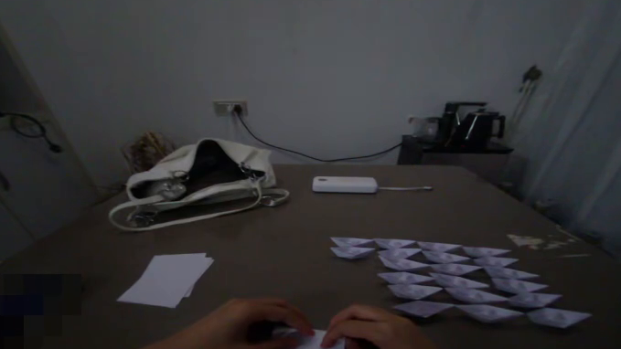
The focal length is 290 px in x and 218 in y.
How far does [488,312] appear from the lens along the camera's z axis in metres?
0.28

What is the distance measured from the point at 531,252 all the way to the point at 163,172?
0.66 meters

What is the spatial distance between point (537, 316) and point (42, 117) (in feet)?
5.05

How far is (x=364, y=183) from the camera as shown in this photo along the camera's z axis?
0.67 metres

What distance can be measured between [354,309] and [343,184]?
1.465ft

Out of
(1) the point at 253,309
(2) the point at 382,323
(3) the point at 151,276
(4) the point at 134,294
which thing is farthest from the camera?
(3) the point at 151,276

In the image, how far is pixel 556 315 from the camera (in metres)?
0.27

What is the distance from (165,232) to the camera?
65.3 cm

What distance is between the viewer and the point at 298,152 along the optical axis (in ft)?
5.03

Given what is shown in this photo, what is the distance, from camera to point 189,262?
1.265 feet

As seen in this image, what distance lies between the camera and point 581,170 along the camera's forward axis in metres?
1.15

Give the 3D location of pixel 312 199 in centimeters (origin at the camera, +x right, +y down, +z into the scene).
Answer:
(0.4, 7.8, 66.4)

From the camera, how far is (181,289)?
13.08 inches

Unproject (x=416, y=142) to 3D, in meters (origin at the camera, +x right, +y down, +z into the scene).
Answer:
(0.453, -0.175, 1.319)

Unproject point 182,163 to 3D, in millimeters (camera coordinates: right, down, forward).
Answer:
(-252, -27, 594)

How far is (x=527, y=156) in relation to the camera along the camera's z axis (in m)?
1.41

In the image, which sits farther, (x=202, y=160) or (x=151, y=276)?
(x=202, y=160)

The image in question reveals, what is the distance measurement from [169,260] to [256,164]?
32.1 centimetres

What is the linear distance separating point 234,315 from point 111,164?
1.30 m

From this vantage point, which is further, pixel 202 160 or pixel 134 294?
pixel 202 160

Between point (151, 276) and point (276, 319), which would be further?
point (151, 276)

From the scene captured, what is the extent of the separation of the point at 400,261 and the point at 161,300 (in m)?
0.31

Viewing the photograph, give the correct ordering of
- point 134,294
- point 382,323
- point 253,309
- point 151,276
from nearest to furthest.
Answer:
point 382,323, point 253,309, point 134,294, point 151,276
